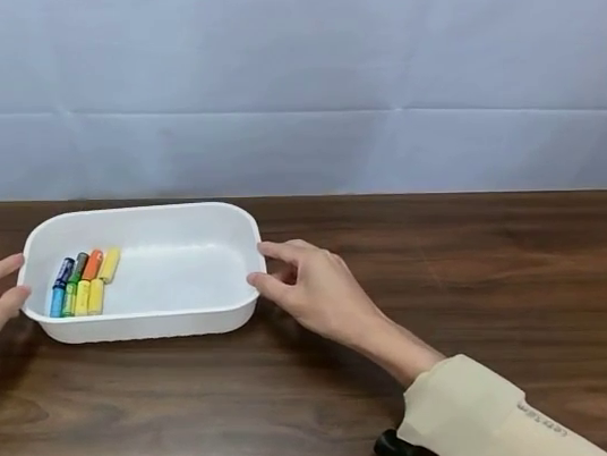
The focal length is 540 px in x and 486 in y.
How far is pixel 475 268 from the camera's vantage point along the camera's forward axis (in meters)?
0.64

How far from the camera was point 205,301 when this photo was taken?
0.57 meters

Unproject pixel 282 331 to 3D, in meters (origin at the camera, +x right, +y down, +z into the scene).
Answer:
(-0.021, 0.118, 0.554)

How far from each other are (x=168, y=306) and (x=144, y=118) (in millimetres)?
232

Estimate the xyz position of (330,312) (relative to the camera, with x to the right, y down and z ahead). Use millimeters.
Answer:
(22, 77, 454)

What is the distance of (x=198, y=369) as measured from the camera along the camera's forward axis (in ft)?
1.69

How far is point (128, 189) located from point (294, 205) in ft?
0.71

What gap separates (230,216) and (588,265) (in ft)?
1.29

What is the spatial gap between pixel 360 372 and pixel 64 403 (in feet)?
0.95

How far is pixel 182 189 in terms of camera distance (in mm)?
686

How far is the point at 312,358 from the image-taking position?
0.54 m

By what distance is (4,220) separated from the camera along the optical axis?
669 mm

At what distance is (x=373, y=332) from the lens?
1.466 ft

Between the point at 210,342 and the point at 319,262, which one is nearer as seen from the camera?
the point at 319,262

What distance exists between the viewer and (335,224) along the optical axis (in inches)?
27.41

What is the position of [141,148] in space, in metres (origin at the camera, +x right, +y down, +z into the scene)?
(-0.188, -0.104, 0.625)

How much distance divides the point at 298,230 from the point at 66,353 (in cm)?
32.1

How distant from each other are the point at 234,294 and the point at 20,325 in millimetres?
237

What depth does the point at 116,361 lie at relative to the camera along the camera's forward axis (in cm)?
51.3

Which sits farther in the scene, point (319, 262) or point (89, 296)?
point (89, 296)
